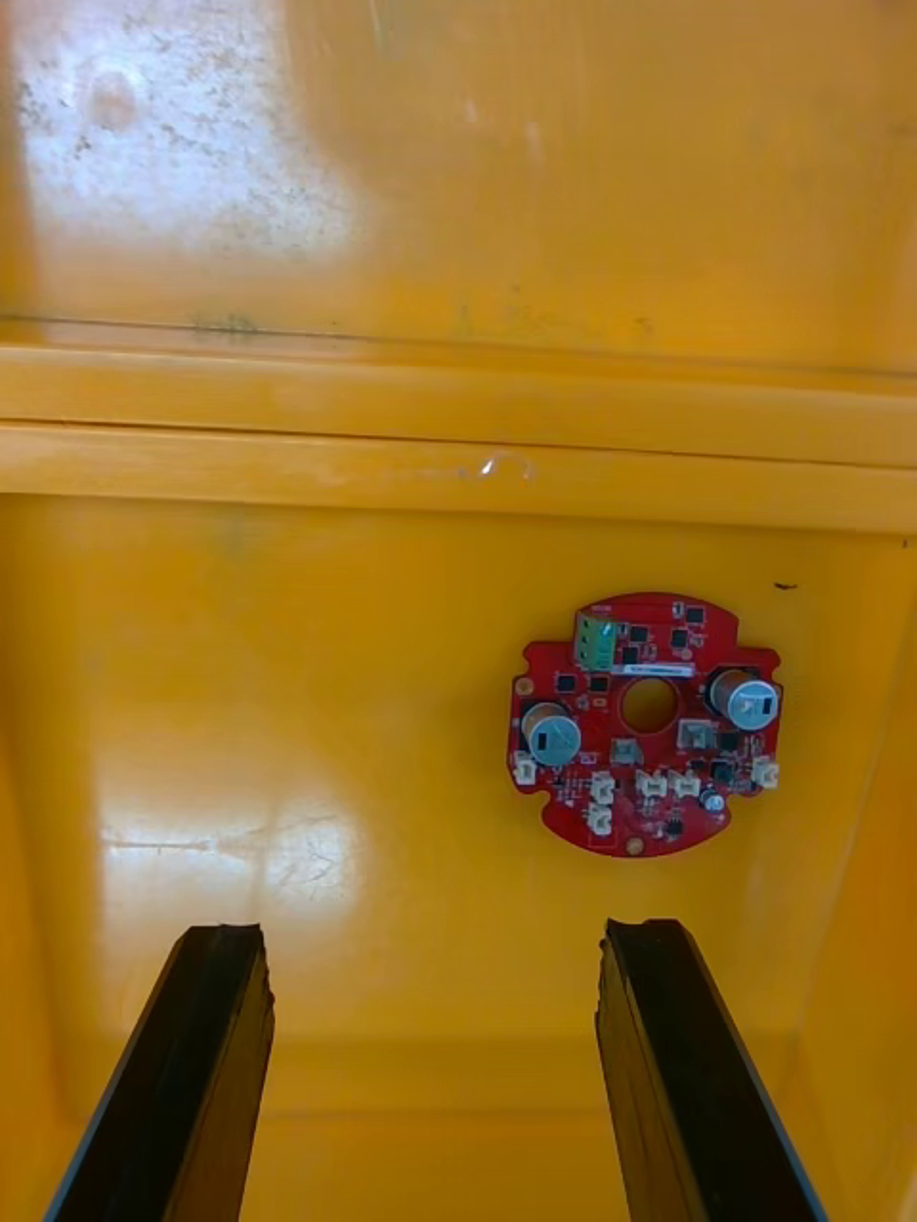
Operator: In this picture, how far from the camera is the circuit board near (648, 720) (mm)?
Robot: Roughly 252 mm.
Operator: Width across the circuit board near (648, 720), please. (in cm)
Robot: The circuit board near (648, 720): about 9.0 cm.
